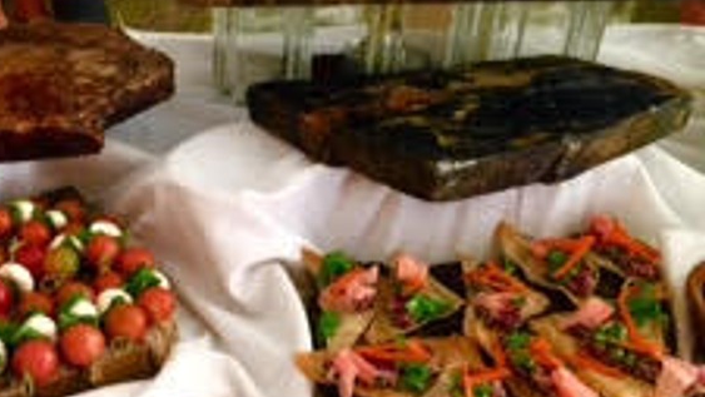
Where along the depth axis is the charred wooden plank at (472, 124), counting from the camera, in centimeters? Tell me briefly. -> About 112.1cm from the camera.
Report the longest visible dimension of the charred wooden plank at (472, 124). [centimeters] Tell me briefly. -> My estimate is 36.1cm.
